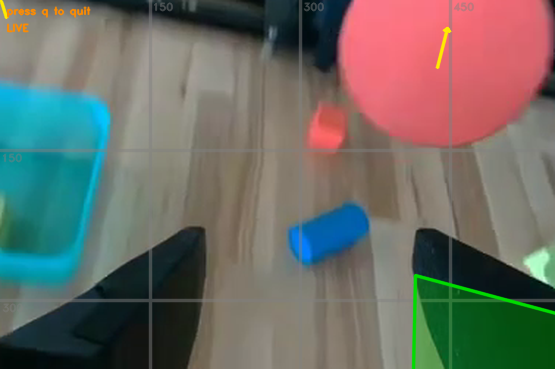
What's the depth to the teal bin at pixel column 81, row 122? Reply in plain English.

Looks like 357 mm.

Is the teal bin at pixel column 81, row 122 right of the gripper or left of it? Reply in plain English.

left

